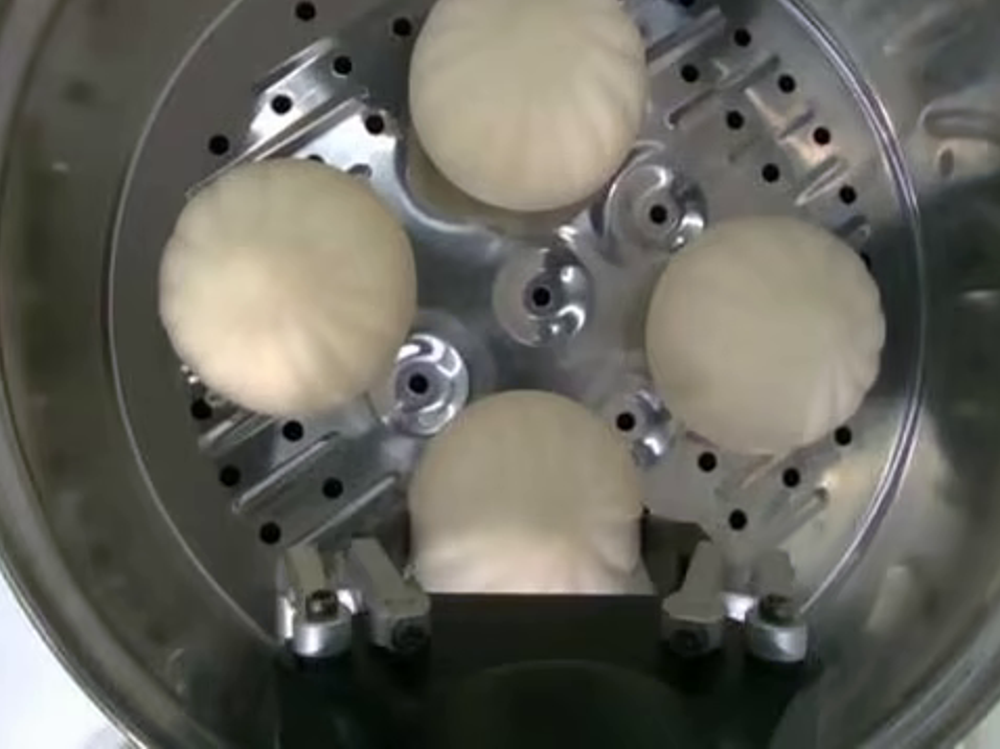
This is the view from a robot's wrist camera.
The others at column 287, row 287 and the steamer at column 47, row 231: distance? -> roughly 6.3 cm
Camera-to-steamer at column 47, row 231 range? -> roughly 18.2 cm
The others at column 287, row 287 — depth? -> roughly 19.7 cm
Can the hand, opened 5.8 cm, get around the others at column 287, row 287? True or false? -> false
